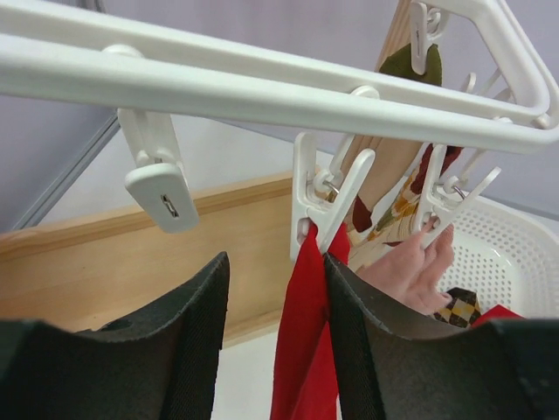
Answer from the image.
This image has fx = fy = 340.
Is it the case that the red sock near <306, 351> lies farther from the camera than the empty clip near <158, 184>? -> Yes.
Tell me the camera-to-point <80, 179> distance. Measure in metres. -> 0.599 metres.
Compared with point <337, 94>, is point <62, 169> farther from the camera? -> Yes.
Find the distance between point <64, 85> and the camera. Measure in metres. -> 0.073 metres.
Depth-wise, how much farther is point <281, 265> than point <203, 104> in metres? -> 0.456 metres.
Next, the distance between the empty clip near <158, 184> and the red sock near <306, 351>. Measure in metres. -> 0.084 metres.
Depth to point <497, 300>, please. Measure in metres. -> 0.541 metres.
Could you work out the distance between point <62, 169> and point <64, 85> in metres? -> 0.689 metres.
